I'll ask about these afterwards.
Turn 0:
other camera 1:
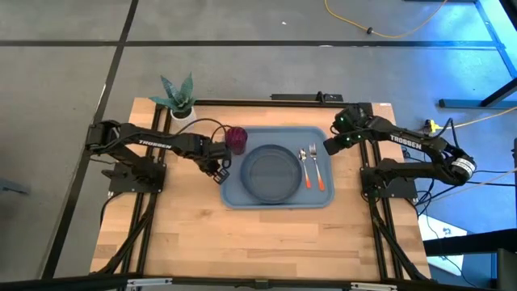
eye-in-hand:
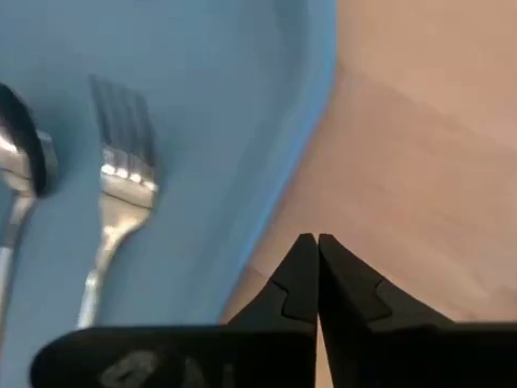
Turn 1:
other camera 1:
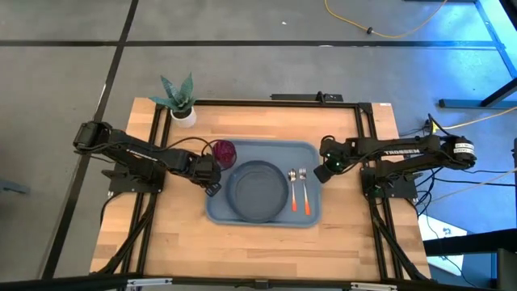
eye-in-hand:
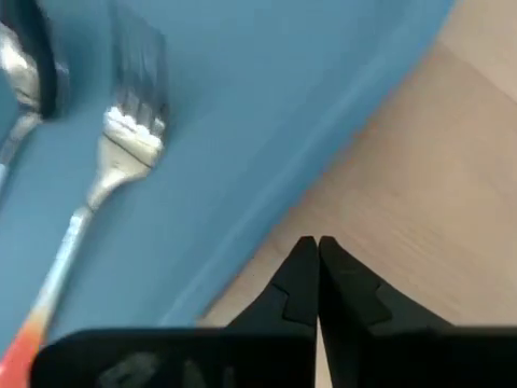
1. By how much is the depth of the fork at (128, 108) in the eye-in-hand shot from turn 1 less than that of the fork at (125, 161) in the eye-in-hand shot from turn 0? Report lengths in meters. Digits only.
0.021
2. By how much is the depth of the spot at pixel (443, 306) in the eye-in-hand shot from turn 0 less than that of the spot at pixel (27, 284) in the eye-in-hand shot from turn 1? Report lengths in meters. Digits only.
0.031
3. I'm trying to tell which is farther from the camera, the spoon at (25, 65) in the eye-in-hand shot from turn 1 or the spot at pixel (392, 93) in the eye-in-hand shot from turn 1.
spoon at (25, 65) in the eye-in-hand shot from turn 1
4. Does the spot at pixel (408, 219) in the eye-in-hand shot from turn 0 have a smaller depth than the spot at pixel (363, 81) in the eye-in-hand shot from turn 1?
Nope.
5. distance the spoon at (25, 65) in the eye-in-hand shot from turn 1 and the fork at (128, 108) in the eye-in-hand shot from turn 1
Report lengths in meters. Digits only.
0.040
